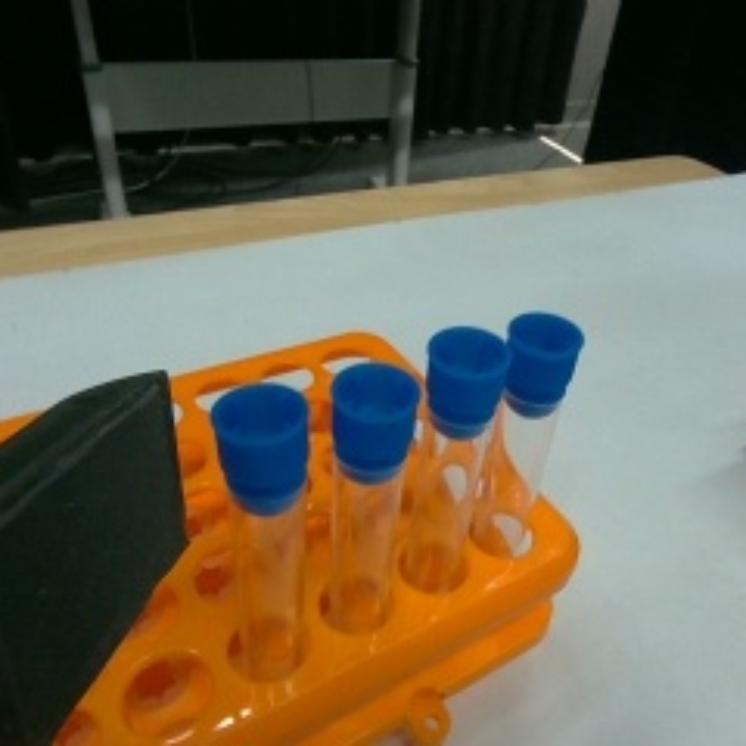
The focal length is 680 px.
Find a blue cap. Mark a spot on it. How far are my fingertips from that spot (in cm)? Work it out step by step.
Where the fingertips would meet: pixel (502, 418), depth ≈ 11.4 cm
Blue cap: pixel (259, 411), depth ≈ 11.6 cm
Forward = object depth - fingertip depth = 11.6 - 11.4 = 0.2 cm
Right of the fingertips ≈ -4.1 cm
Down from the fingertips ≈ -0.1 cm
Distance = √(forward² + right² + down²) = √(0.2² + (-4.1)² + (-0.1)²) = 4.1 cm
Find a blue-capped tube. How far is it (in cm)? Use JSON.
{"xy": [548, 340], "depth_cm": 14.8}
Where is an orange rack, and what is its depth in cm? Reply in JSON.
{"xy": [172, 694], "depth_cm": 14.4}
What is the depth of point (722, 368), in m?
0.356
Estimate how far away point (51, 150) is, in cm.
192.6
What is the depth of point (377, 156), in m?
2.234
